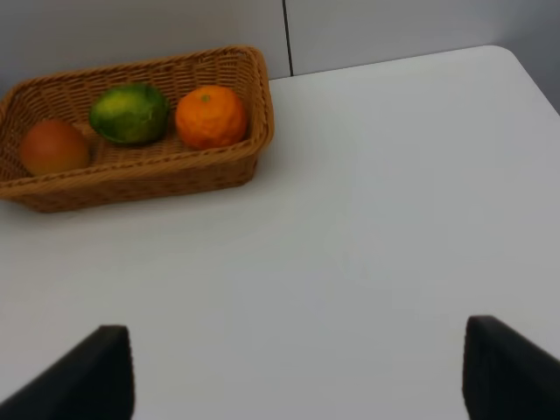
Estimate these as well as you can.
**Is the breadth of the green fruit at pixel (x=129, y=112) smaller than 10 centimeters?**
Yes

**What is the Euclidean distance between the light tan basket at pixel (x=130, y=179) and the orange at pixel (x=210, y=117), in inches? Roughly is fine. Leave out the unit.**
4

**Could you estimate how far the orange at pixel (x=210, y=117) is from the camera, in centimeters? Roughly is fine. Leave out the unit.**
56

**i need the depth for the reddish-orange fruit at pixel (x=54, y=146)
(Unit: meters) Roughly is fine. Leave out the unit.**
0.54

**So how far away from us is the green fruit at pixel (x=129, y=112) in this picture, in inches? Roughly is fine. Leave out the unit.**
22

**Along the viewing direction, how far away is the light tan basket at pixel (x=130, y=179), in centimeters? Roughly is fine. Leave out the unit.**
51

